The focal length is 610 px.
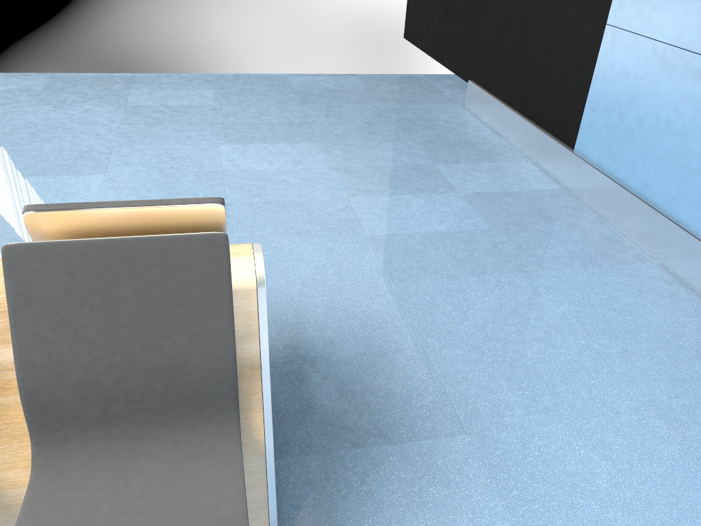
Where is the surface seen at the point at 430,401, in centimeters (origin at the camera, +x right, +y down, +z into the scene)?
(30, 52, 226)

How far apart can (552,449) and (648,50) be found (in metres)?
2.35

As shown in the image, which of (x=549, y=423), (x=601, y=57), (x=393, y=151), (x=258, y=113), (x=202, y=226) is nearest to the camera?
(x=202, y=226)

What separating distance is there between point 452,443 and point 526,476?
0.26 meters

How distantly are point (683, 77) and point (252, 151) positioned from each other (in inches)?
107

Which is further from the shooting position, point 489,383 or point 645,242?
point 645,242

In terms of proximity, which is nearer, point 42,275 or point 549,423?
point 42,275

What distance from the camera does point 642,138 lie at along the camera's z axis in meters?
3.38

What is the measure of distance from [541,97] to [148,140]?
3.14 meters

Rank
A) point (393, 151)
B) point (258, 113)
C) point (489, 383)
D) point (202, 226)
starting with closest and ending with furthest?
point (202, 226) → point (489, 383) → point (393, 151) → point (258, 113)

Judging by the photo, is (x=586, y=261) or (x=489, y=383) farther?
(x=586, y=261)

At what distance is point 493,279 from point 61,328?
215 cm

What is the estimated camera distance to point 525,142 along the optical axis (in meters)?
4.58

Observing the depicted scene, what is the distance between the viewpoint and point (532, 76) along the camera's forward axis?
512cm

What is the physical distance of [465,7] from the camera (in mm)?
6323

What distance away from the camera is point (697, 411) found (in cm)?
230

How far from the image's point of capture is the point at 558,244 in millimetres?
3390

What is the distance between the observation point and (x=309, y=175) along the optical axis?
4032 mm

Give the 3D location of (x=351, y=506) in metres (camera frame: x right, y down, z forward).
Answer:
(0.00, 0.74, 1.85)

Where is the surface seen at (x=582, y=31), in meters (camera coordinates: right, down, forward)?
(1.69, -1.68, 4.41)

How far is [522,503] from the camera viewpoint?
6.21ft

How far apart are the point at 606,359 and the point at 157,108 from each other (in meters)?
4.06

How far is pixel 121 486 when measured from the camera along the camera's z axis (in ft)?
4.63
